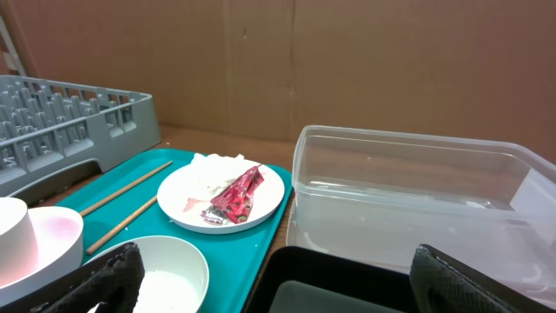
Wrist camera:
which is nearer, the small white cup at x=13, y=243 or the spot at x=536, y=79 small white cup at x=13, y=243
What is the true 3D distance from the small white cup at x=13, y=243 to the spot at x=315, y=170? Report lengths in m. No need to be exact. 0.37
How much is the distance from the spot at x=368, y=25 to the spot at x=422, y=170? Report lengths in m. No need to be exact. 0.27
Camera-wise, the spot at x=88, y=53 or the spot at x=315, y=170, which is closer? spot at x=315, y=170
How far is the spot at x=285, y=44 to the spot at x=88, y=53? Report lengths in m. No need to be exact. 0.52
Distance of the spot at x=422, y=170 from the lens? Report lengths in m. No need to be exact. 0.44
